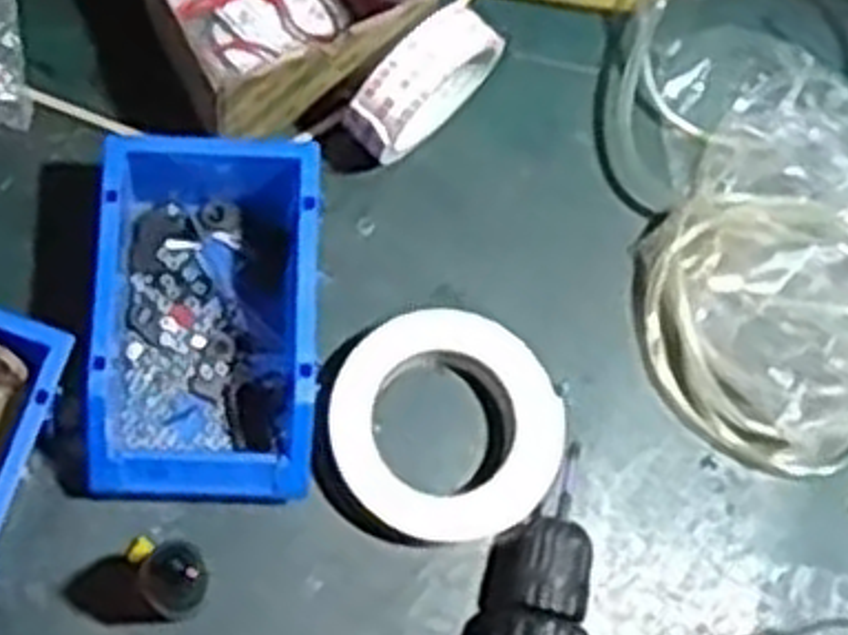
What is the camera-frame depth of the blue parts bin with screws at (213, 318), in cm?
74.0
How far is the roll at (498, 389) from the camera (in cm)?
75.2
